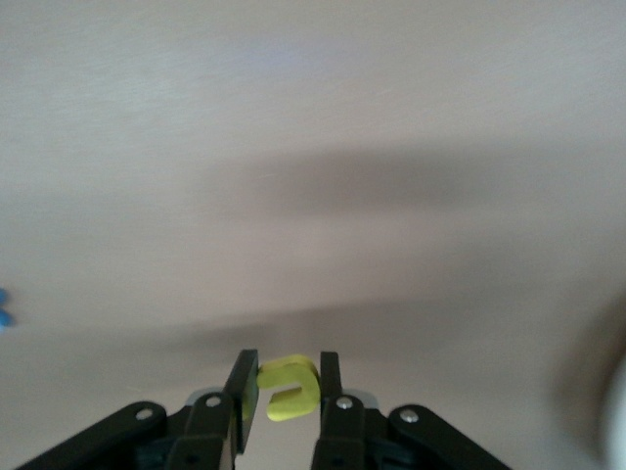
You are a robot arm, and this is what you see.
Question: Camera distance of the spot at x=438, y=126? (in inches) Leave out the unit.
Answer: 7.1

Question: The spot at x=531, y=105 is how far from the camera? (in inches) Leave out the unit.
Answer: 7.0

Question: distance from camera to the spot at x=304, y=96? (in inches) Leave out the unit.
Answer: 6.9

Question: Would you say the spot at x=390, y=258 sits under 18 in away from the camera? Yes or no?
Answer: Yes

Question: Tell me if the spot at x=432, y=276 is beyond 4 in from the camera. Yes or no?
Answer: Yes

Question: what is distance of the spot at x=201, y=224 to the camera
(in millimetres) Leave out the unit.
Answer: 188

